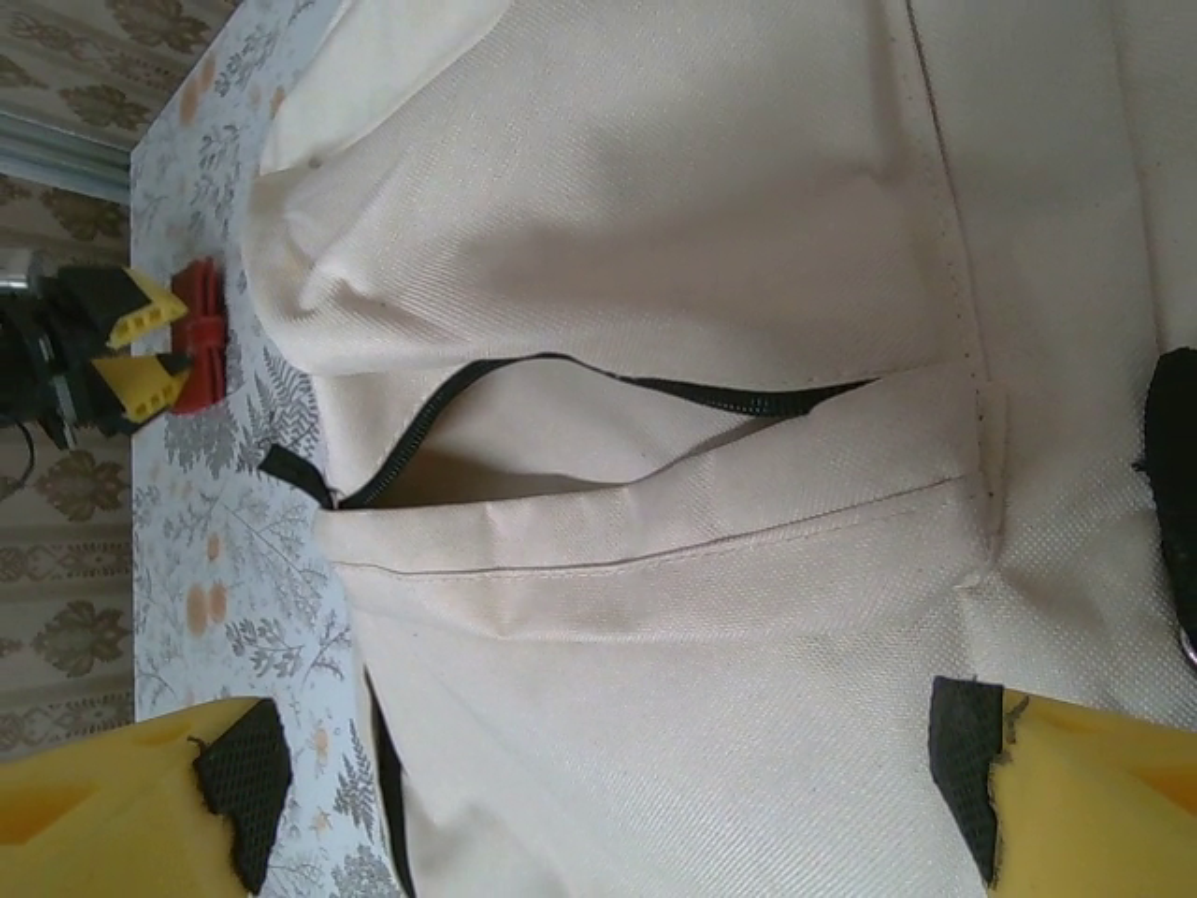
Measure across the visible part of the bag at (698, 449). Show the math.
Real span: about 20.2 cm
Opposite edges: (328, 449), (1139, 449)
Apparent span = 1139 - 328 = 811 px
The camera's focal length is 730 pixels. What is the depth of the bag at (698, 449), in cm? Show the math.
Distance from the camera = focal length * real span / apparent span = 730 * 20.2 / 811 = 18.2 cm
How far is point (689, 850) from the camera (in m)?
0.186
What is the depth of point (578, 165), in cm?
16.5
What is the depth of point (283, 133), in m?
0.288
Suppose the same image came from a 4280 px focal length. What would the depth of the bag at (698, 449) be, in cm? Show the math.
Distance from the camera = focal length * real span / apparent span = 4280 * 20.2 / 811 = 106.6 cm
